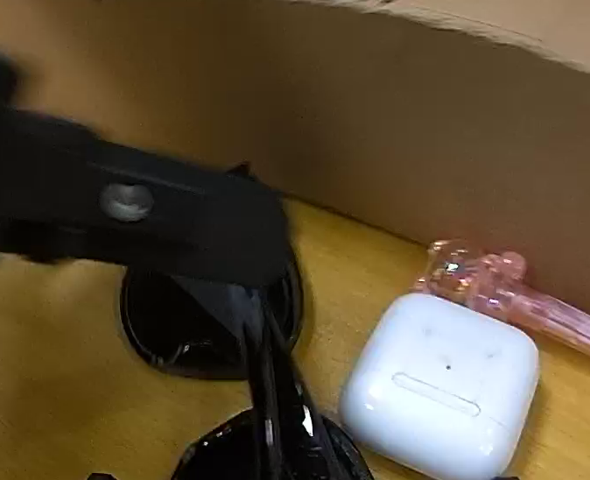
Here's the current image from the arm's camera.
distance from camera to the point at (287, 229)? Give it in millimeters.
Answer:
about 93 millimeters
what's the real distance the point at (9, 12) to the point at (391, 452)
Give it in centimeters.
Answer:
about 19.0 centimeters
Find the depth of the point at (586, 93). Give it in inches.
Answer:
about 3.4 inches
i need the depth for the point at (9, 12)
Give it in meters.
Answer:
about 0.165 meters
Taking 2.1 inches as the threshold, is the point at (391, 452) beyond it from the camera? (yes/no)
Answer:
yes
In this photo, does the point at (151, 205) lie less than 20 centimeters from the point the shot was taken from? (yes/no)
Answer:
yes
